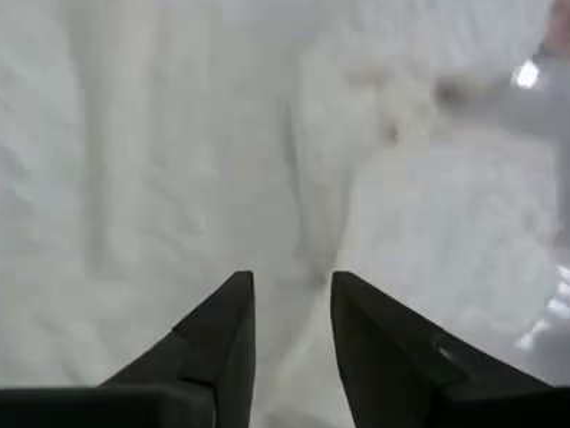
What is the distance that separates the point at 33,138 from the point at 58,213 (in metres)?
0.04

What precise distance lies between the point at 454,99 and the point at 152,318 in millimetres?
260

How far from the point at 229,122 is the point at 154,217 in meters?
0.07

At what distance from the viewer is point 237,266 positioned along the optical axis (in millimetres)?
248

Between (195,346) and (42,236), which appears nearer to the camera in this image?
(195,346)

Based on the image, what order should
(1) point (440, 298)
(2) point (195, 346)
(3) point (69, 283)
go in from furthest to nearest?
(1) point (440, 298), (3) point (69, 283), (2) point (195, 346)

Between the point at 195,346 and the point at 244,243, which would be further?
the point at 244,243

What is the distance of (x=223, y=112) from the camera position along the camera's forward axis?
269 mm

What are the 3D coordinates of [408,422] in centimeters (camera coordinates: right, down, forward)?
(1.7, 3.0, 6.7)

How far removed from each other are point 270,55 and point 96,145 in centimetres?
12.4

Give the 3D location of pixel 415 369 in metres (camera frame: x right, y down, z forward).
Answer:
(0.018, 0.021, 0.065)

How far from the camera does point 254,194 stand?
10.39 inches

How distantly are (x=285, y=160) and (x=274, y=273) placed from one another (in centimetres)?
6.8

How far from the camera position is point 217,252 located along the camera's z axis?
0.806ft

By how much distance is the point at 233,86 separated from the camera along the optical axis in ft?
0.91

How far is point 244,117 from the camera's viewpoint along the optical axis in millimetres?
274

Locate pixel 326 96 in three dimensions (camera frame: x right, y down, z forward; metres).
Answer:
(0.026, -0.075, 0.302)

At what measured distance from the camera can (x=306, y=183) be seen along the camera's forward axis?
11.01 inches

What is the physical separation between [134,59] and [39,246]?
0.376ft

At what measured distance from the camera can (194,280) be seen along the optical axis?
23.7 centimetres

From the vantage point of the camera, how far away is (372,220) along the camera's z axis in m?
0.29

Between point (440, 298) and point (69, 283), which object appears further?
point (440, 298)

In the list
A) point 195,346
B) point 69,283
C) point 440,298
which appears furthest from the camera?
point 440,298
